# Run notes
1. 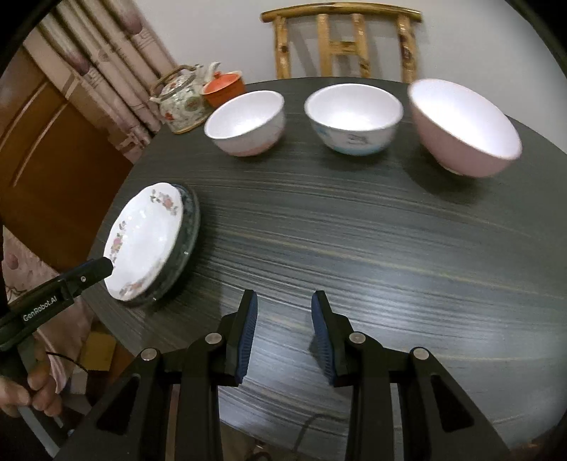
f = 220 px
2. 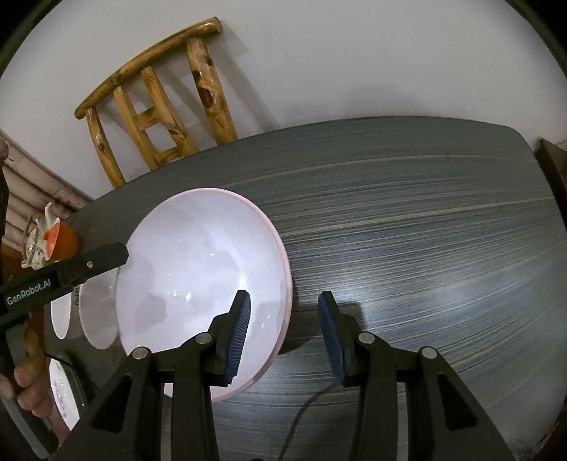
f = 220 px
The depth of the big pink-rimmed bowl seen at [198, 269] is 19 centimetres.
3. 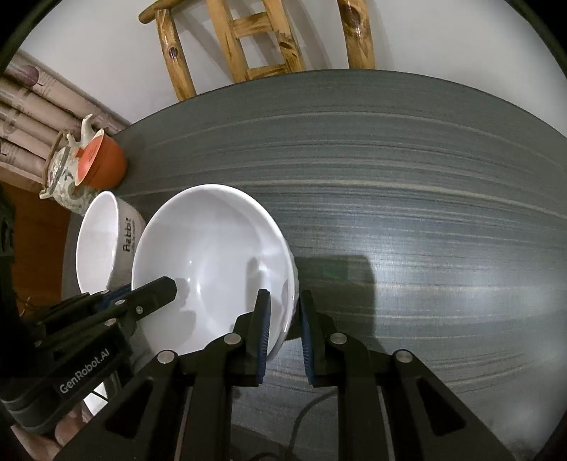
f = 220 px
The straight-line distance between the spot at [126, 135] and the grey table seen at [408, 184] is 43 centimetres.
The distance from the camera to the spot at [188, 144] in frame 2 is 38 centimetres.
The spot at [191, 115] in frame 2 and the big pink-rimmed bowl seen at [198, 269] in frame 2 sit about 39 centimetres from each other.
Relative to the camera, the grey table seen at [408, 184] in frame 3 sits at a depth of 14 centimetres.
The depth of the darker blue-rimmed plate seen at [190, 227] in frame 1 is 23 centimetres.
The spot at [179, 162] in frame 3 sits 22 centimetres from the camera.
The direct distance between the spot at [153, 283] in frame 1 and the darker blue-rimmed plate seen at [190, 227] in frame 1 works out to 8 centimetres.
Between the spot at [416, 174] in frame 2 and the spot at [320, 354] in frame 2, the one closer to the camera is the spot at [320, 354] in frame 2.
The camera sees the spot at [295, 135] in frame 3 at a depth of 18 centimetres.
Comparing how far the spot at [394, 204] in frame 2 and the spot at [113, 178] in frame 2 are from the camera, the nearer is the spot at [394, 204] in frame 2.
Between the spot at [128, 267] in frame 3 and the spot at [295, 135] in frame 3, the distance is 19 centimetres.
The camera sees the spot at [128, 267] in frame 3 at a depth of 15 centimetres.
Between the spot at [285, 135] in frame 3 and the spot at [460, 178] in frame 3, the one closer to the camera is the spot at [460, 178] in frame 3.
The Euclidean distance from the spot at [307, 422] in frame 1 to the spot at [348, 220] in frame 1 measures 21 centimetres.
